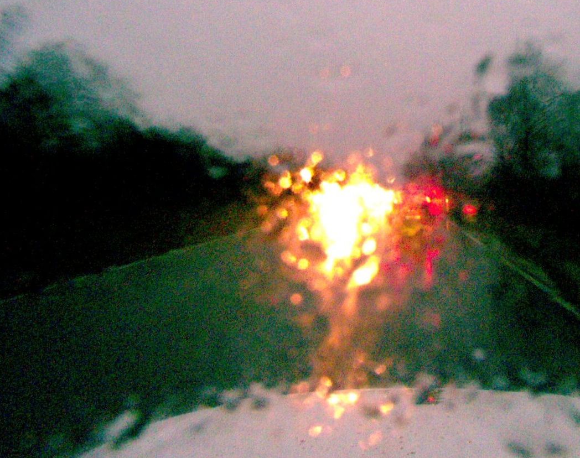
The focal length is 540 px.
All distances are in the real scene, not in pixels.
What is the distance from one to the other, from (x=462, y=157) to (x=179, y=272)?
41918 mm

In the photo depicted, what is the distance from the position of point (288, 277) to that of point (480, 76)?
19.6 metres

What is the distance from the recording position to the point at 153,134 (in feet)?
77.9

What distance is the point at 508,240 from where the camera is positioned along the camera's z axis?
14.3m

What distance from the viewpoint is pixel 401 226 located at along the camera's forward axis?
17891 mm

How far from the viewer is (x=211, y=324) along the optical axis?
21.2 feet

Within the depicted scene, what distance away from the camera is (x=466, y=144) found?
47.5m

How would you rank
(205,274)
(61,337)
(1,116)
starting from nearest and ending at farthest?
(61,337) < (205,274) < (1,116)

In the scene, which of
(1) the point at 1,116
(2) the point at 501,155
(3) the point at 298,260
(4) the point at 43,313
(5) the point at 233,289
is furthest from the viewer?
(2) the point at 501,155

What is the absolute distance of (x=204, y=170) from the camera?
3110 centimetres

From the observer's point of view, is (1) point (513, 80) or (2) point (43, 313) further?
(1) point (513, 80)

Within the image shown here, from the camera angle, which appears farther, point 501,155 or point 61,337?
point 501,155

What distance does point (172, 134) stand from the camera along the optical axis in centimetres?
2740

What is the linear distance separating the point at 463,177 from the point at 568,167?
104 ft

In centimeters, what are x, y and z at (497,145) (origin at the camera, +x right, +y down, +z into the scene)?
(1289, -507, 3116)

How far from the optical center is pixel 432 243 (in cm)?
1757

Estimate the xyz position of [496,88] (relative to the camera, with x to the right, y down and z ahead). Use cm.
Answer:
(1002, -670, 2426)

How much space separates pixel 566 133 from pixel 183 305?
16.0 metres

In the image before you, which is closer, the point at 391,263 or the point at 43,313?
the point at 43,313

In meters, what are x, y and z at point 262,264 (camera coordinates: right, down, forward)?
(-0.46, 0.69, 11.22)

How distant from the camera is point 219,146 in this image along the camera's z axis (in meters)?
34.3

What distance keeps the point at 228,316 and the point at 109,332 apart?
1295 mm

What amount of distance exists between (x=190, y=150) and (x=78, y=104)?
28.6 feet
